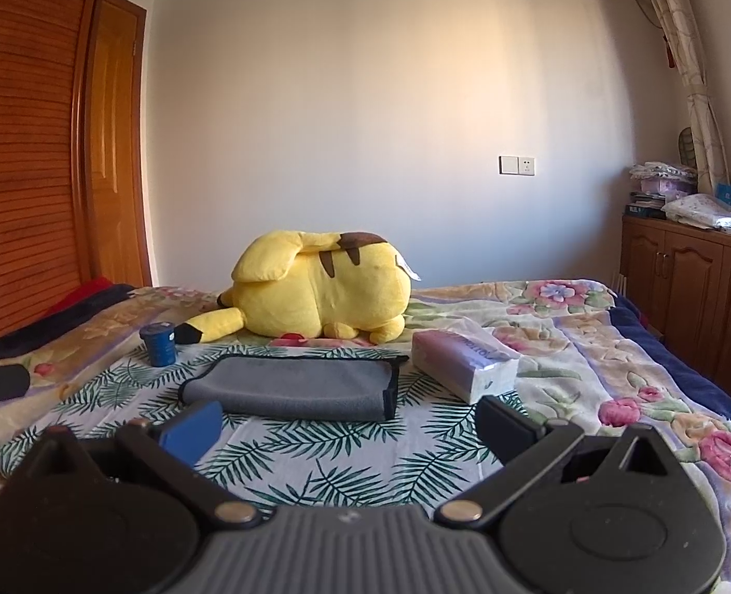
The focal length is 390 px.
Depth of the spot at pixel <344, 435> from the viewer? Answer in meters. 0.415m
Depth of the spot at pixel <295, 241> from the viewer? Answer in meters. 0.766m
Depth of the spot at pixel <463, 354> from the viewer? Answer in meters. 0.489m
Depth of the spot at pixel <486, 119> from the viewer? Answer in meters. 1.521m
